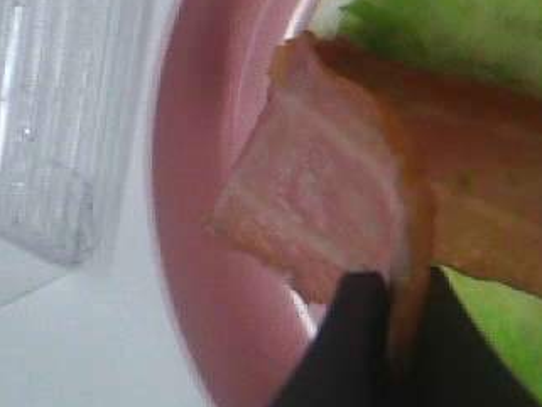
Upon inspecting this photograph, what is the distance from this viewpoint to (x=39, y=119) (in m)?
0.307

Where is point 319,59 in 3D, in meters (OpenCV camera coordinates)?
(0.011, -0.032, 0.188)

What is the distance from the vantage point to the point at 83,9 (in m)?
0.286

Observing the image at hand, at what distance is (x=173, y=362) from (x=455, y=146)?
0.464ft

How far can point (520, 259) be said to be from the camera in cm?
17.8

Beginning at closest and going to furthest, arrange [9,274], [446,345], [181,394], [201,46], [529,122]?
[446,345]
[529,122]
[201,46]
[181,394]
[9,274]

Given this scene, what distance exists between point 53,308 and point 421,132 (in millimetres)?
181

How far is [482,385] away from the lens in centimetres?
8.6

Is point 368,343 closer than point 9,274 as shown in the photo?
Yes

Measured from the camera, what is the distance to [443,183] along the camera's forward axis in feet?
0.606

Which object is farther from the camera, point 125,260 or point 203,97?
point 125,260

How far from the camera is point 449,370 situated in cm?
8.9

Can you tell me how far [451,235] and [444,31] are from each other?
46 millimetres

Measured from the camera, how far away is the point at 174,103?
0.236 metres

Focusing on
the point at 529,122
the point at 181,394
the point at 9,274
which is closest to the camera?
the point at 529,122

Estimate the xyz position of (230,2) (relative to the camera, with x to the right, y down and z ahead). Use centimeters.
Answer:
(-1.1, -5.4, 22.4)

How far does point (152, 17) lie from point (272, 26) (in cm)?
5.9

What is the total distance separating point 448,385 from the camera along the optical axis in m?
0.087

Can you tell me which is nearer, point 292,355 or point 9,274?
point 292,355

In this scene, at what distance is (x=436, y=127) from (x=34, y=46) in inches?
6.78

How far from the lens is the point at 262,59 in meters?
0.231

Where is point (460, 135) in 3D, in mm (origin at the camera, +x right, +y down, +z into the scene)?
(41, -14, 180)

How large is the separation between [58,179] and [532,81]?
18.6 cm
